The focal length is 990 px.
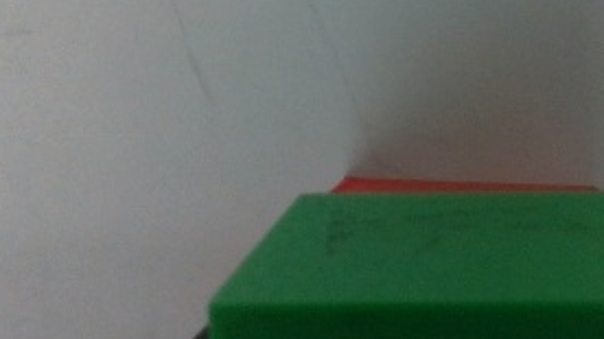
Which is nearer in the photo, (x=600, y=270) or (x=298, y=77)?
(x=600, y=270)

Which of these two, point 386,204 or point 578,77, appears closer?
point 386,204

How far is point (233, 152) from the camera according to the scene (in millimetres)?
198

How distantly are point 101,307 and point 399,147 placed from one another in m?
0.067

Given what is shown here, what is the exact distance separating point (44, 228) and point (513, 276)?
0.123 metres

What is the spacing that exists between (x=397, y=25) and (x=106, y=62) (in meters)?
0.057

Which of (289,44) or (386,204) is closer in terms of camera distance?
(386,204)

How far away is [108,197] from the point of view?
0.665 feet

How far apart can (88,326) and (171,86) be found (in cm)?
5.1

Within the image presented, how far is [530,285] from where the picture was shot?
10.2 centimetres

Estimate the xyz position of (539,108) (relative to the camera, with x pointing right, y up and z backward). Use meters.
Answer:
(0.046, 0.012, -0.190)

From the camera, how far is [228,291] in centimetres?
10.4

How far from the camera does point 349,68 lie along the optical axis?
7.62 inches

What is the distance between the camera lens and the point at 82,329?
0.207m

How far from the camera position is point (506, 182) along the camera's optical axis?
0.193 metres

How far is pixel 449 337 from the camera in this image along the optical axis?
9.7 centimetres

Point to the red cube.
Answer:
(462, 186)

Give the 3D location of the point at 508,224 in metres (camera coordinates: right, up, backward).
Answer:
(0.029, -0.008, -0.135)
